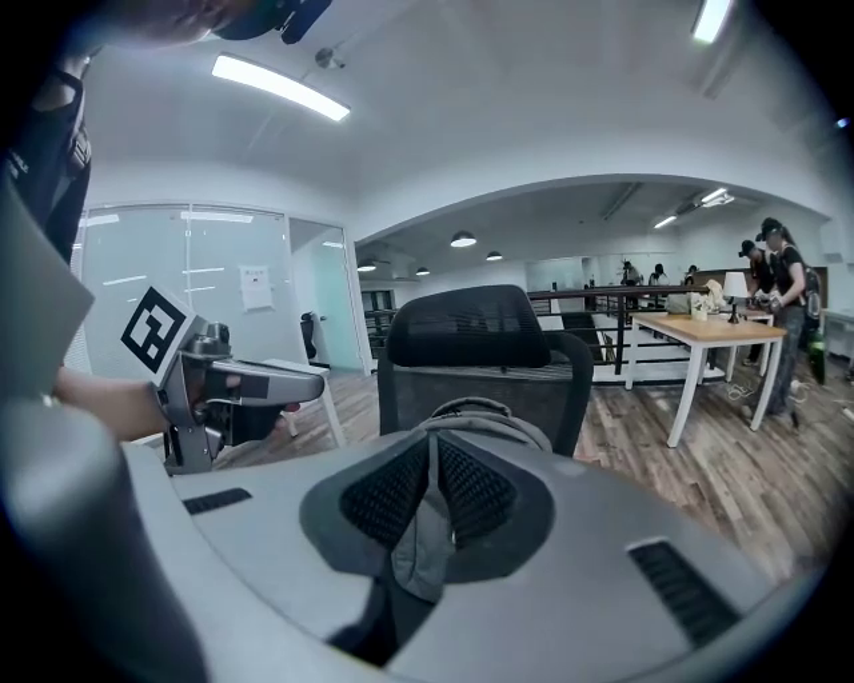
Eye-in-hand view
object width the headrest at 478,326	16.8 cm
